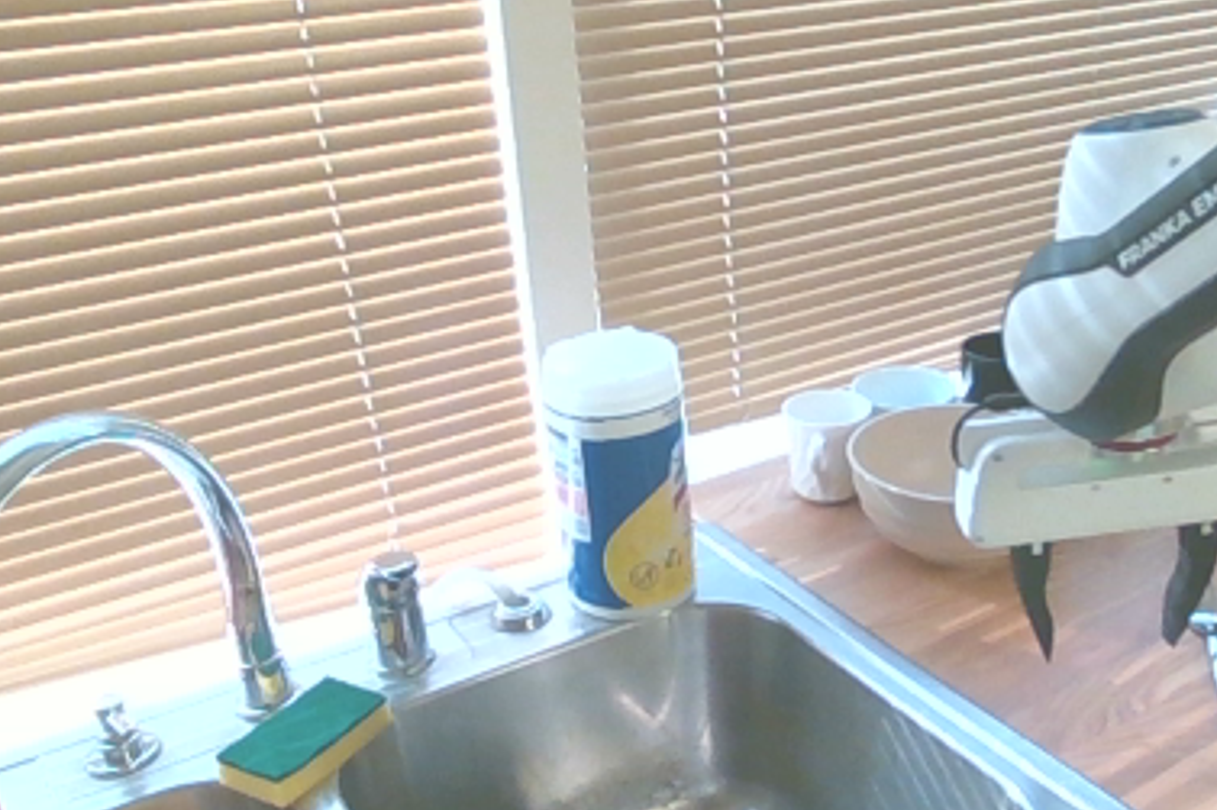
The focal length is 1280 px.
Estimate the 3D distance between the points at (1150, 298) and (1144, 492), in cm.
25.5
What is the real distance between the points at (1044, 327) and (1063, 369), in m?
0.022
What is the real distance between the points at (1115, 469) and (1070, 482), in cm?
2.8
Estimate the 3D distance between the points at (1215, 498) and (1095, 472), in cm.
7.8
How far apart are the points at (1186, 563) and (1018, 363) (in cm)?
26.6
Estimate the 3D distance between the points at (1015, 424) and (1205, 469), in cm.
11.9
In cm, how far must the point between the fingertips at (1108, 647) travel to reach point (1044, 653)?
4.8
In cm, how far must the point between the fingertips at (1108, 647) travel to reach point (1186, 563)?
8.0
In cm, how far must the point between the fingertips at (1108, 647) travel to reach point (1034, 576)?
8.8
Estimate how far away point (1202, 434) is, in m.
0.751
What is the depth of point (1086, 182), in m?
0.689
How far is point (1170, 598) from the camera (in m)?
0.839
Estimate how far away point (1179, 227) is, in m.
0.533
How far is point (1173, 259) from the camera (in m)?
0.540
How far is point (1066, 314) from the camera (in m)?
0.595
